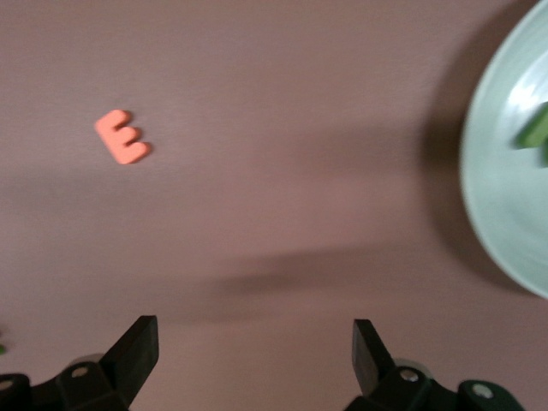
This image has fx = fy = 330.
Can you confirm the orange letter lies to the right of the end effector? Yes or no?
no
Is the green plate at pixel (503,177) higher or lower than the gripper's aim point in the wrist camera, and by what distance?
7.8 cm up
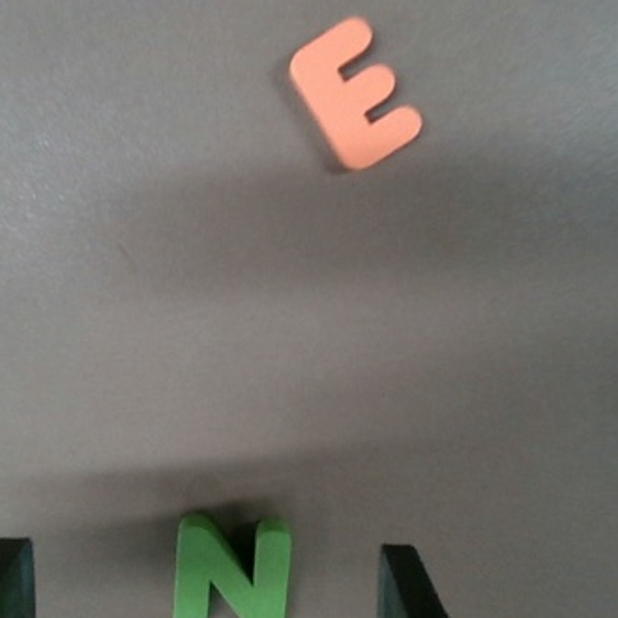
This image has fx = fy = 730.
Can you confirm the orange letter at pixel (339,102) lies to the right of the end effector? Yes or no?
yes
Is the orange letter at pixel (339,102) higher or lower than the gripper's aim point in the wrist camera, and by what distance?
11.1 cm up
